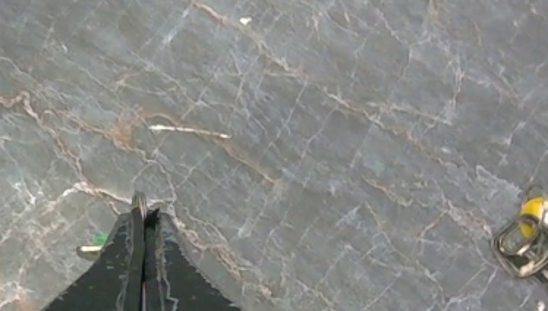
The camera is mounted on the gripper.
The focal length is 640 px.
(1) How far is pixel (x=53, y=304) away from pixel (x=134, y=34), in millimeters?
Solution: 206 mm
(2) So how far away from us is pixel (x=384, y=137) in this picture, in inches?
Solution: 11.1 in
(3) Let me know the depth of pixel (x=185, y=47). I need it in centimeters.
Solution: 27.9 cm
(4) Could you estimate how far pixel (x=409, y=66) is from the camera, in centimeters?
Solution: 29.6 cm
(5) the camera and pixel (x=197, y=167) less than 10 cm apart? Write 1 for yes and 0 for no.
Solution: 0
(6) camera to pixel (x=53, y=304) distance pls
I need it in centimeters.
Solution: 8.8 cm
